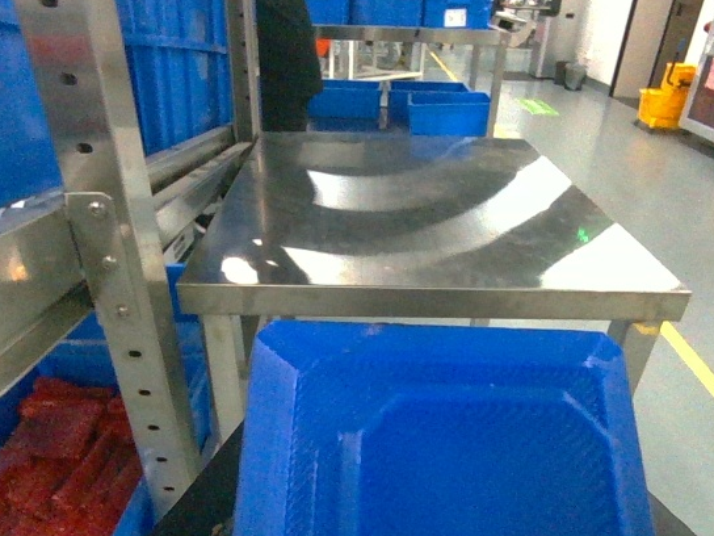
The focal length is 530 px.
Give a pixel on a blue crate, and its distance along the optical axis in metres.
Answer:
(444, 472), 0.062 metres

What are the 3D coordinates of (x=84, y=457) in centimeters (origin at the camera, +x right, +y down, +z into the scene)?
(-43.4, 30.3, 83.3)

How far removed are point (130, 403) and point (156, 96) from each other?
0.46m

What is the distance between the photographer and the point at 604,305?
57.5cm

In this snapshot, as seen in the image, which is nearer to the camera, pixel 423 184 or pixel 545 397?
pixel 545 397

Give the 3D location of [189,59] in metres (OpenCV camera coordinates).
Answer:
(-0.275, -0.342, 0.893)

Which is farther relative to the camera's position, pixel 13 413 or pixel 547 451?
pixel 13 413

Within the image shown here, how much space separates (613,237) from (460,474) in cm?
71.1

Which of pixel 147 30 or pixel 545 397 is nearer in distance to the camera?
pixel 545 397

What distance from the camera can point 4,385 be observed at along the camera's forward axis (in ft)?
1.16

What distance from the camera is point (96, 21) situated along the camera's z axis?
0.38m

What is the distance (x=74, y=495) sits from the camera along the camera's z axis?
74.8 centimetres

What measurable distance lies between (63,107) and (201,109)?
1.972 ft

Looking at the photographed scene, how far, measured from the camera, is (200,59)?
0.95m

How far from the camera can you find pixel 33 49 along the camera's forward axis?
37.4 centimetres

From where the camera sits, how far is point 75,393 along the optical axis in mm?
948

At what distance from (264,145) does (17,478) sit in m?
0.68

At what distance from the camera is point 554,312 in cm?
57.6
